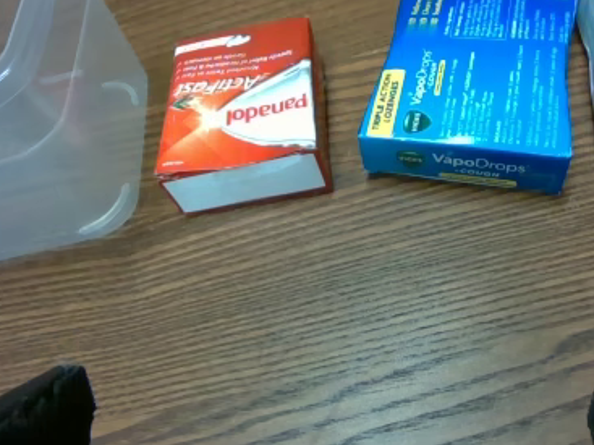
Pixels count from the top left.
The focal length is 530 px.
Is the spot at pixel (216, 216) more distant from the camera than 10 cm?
yep

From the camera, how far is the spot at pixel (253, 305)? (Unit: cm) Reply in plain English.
Relative to the camera, the spot at pixel (253, 305) sits at a depth of 21.3 cm.

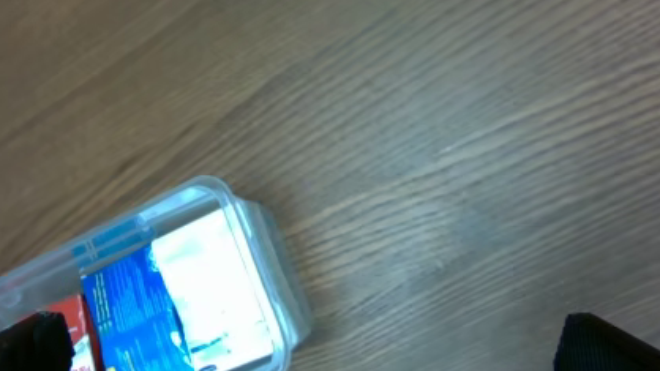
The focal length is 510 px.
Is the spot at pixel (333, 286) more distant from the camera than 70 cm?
nope

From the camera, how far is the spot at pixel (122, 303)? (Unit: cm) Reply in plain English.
Relative to the camera, the spot at pixel (122, 303) sits at a depth of 40.3 cm.

